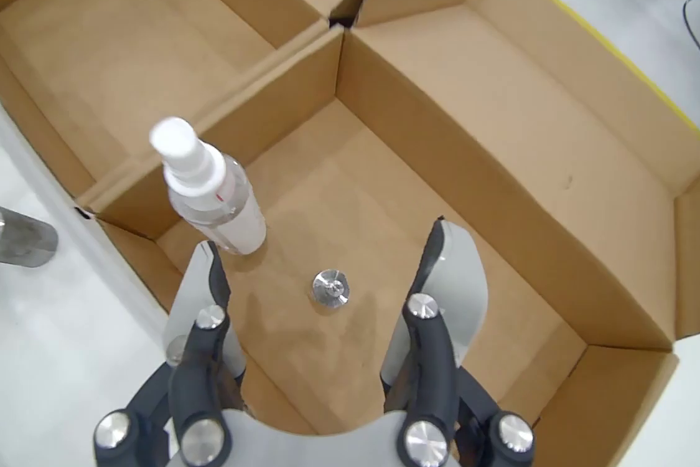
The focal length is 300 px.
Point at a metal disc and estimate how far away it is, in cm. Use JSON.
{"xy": [330, 288], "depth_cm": 22.1}
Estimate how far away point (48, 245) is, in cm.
22.2
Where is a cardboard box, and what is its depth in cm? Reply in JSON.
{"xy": [500, 109], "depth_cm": 22.2}
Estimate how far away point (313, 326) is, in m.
0.224
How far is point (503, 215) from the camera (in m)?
0.219
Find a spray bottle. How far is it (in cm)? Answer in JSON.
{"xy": [213, 195], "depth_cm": 13.3}
